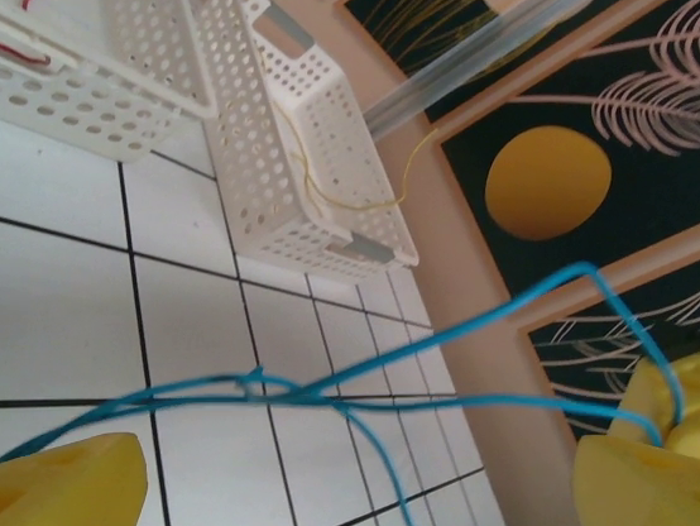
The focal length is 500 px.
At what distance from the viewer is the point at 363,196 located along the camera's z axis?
0.597 metres

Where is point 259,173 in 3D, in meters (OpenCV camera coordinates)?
(-0.074, -0.073, 0.414)

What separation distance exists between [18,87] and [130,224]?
101mm

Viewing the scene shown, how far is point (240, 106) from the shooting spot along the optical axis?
0.442 m

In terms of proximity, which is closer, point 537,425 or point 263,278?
point 263,278

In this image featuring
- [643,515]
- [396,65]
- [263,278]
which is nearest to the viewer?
[643,515]

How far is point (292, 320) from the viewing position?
443 mm

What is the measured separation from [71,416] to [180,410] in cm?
6.6

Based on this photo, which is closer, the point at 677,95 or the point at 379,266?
the point at 379,266

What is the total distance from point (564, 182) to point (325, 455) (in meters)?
0.554

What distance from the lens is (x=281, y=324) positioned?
16.82 inches

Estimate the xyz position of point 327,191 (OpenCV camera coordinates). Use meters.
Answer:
(-0.027, -0.088, 0.623)

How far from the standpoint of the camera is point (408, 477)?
0.482 meters

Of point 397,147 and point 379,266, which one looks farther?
point 397,147

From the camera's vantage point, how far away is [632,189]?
688mm

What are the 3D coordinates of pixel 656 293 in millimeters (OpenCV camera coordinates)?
(402, 41, 649)

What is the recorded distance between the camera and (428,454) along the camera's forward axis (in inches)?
21.20

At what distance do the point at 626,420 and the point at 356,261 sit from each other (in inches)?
14.53

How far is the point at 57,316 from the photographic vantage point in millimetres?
264

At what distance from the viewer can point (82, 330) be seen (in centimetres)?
27.2

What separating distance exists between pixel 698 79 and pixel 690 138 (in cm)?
8.2

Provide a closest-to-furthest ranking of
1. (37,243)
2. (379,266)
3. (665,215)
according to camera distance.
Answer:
(37,243) < (379,266) < (665,215)

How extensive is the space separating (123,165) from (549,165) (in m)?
0.615
